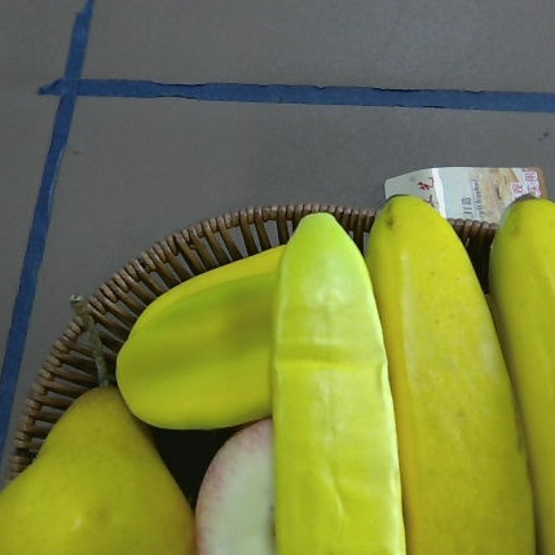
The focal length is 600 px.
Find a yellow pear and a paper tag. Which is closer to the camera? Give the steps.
Yellow pear: at (87, 537), depth ≈ 18.4 cm
Paper tag: at (466, 193), depth ≈ 27.5 cm
Compare the depths: 18.4 < 27.5
Closer to the camera: yellow pear
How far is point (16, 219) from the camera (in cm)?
30.9
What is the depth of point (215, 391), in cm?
20.7
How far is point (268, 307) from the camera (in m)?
0.207
